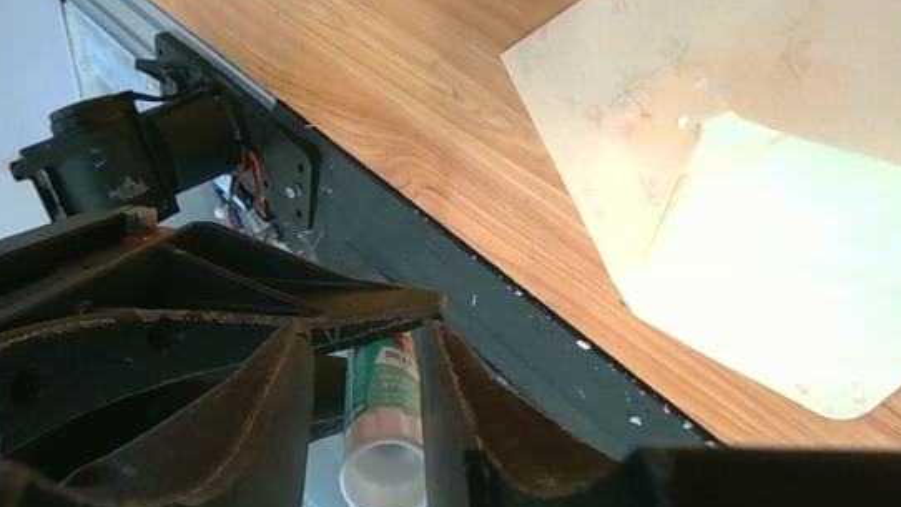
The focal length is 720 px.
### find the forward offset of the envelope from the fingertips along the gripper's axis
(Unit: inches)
4 inches

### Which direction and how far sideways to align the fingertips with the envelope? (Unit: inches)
right: 6 inches

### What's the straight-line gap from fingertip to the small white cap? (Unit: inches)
1 inch

